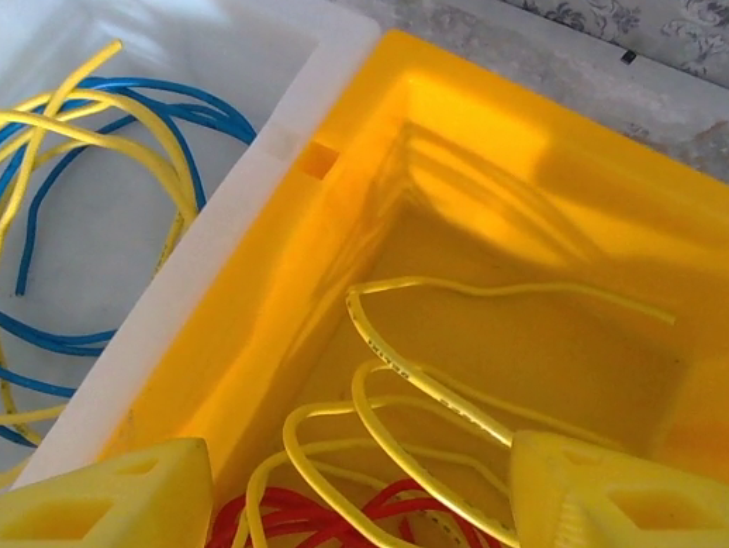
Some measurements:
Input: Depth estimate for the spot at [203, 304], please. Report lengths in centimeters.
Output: It's about 10.0 cm away.
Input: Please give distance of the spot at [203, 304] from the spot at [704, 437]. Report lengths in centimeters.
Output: Roughly 13.3 cm.
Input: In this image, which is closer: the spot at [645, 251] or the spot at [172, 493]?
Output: That would be the spot at [172, 493].
